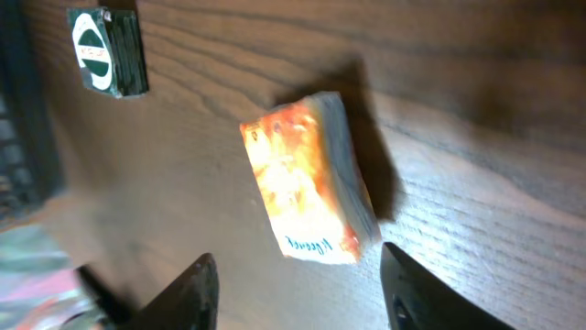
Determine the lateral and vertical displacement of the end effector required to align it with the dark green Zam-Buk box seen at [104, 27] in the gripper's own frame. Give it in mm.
left 130, up 72

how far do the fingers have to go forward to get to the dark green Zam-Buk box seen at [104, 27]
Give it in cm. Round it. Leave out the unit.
15

